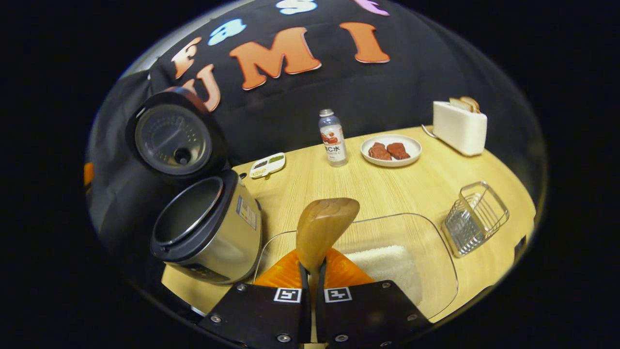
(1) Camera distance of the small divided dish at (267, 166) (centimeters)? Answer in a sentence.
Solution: The camera is separated from the small divided dish at (267, 166) by 63 centimeters.
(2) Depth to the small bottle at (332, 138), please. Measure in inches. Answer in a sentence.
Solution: The z-distance from the camera to the small bottle at (332, 138) is 17 inches.
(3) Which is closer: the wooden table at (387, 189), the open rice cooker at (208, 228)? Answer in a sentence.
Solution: Of the wooden table at (387, 189) and the open rice cooker at (208, 228), the shallower in depth is the open rice cooker.
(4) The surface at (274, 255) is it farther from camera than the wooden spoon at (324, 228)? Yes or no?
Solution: yes
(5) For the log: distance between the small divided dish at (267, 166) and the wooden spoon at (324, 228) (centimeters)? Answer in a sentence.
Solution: The actual distance between the small divided dish at (267, 166) and the wooden spoon at (324, 228) is close to 59 centimeters.
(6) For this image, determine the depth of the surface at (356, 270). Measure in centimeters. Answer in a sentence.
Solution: The surface at (356, 270) has a depth from the camera of 9 centimeters.
